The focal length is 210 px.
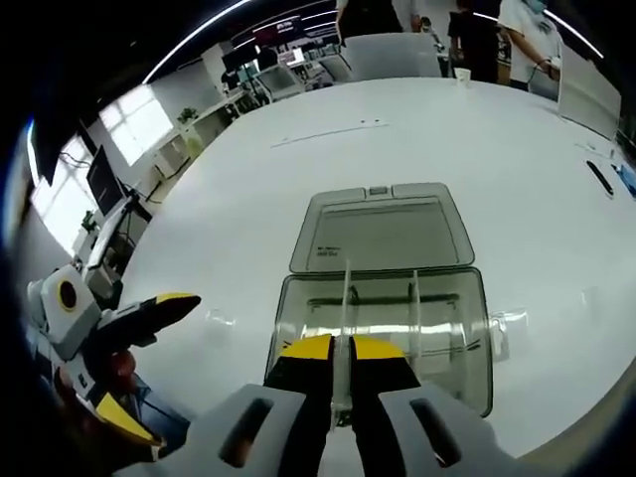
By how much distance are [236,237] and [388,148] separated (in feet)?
0.985

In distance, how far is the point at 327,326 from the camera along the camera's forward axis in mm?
189

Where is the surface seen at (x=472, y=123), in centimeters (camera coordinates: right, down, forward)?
(31.8, -27.5, 35.0)

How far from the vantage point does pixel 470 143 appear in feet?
0.996

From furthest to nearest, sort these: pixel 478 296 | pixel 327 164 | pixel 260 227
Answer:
pixel 327 164, pixel 260 227, pixel 478 296

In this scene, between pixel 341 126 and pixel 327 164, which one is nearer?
pixel 327 164

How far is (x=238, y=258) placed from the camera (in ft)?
0.903

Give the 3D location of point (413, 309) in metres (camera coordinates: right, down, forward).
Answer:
(0.073, 0.062, 0.176)

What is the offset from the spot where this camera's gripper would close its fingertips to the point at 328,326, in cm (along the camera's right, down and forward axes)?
(-1.7, 2.4, 6.1)

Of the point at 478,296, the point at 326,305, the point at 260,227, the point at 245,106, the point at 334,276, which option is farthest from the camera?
the point at 245,106

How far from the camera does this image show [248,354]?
0.188 metres

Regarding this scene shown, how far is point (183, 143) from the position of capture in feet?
10.378

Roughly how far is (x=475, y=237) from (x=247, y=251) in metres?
0.293

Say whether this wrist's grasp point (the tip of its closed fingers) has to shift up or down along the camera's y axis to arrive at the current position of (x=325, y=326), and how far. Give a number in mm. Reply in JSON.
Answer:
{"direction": "down", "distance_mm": 25}

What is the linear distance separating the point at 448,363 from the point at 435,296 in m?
0.065

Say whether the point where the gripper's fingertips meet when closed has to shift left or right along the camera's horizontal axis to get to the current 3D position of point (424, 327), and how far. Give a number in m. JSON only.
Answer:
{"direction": "right", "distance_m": 0.069}

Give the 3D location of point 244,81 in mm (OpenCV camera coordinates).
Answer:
(-1712, -3062, 2851)

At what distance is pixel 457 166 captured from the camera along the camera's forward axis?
0.274m

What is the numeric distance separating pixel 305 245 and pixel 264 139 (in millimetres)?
480

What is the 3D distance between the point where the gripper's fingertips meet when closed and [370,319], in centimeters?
6.1

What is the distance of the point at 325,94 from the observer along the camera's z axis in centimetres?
72.4

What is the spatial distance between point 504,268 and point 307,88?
2315 millimetres

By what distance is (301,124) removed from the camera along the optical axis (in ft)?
1.739

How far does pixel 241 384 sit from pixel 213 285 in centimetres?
14.7

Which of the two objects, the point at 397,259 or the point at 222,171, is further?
the point at 222,171

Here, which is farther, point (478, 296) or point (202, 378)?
point (202, 378)

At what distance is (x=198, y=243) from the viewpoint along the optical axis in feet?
1.078
